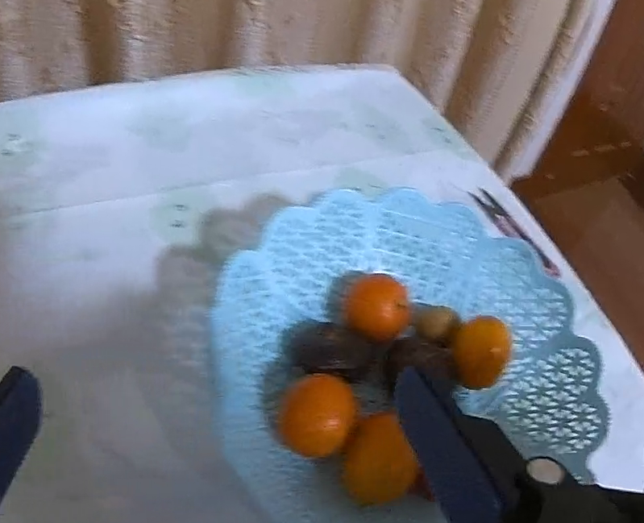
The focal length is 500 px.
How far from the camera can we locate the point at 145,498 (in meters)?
0.200

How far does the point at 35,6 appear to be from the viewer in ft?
1.566

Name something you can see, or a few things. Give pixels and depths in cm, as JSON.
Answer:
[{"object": "light blue lattice basket", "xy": [530, 266], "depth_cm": 28.4}]

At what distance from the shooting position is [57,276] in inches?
10.13

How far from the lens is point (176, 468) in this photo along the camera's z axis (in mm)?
213

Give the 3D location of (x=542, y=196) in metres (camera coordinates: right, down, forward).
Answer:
(0.834, -0.227, 1.721)

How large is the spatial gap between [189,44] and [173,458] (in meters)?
0.576

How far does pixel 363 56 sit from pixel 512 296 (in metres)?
0.548

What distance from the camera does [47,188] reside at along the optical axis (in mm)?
294

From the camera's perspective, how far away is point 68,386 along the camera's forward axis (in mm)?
222

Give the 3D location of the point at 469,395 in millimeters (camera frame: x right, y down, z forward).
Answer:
(88, 77, 275)

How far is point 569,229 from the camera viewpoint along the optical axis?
167.6 centimetres

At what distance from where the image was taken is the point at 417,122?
1.462 ft

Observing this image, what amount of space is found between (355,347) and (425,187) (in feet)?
0.605

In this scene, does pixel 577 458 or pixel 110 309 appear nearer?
pixel 577 458

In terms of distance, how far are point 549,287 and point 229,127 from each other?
0.859 ft

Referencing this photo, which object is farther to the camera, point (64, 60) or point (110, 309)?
point (64, 60)

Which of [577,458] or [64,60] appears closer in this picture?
[577,458]
